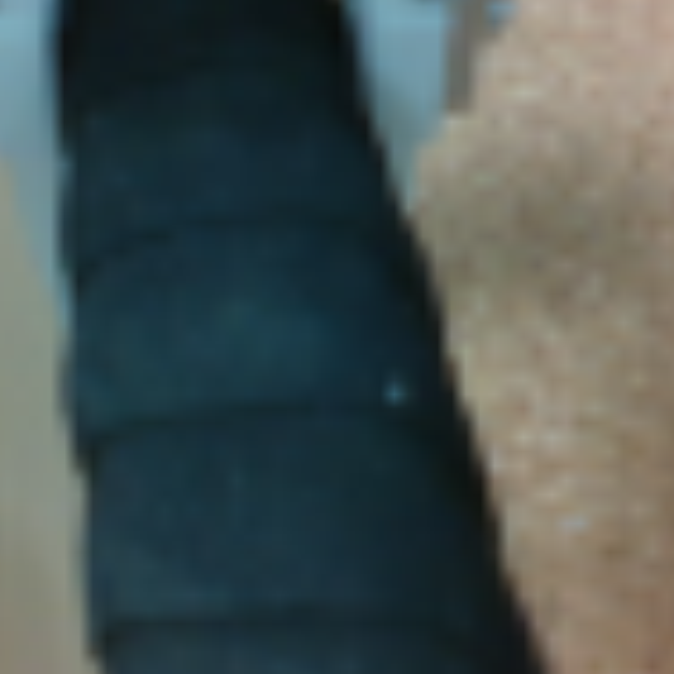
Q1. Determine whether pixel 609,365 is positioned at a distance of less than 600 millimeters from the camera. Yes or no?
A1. Yes

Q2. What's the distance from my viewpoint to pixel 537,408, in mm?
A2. 277 millimeters, roughly.

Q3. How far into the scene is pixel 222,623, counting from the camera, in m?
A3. Somewhere near 0.105 meters.

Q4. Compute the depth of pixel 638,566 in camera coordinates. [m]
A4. Approximately 0.254 meters.

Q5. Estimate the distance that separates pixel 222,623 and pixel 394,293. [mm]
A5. I'd say 34 millimeters.

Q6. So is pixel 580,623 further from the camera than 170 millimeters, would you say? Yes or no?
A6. Yes

